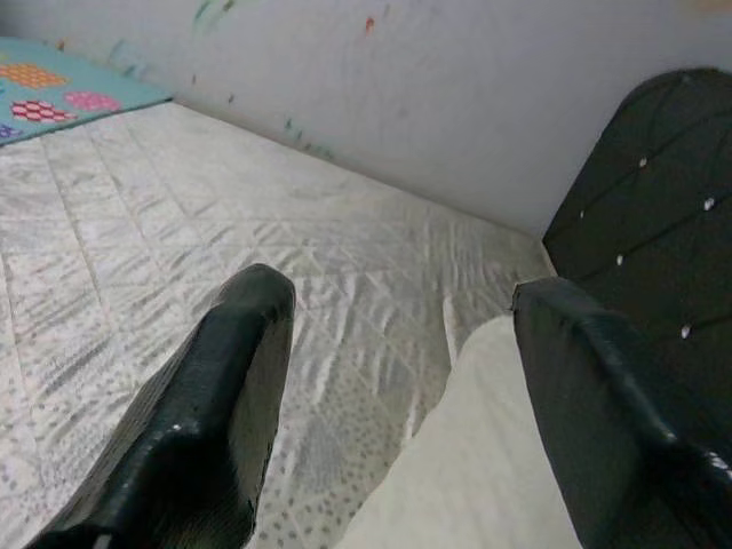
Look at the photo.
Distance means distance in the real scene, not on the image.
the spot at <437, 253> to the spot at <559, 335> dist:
102.9 cm
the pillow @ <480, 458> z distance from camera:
44.3 cm
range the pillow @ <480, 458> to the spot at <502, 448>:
2.5 cm
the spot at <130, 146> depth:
103.3 cm
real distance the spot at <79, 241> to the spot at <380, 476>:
56.5 cm
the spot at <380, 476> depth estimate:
55.2 cm
